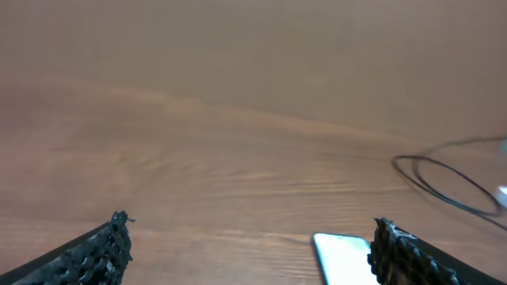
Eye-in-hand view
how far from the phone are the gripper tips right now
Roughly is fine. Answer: 26 centimeters in a straight line.
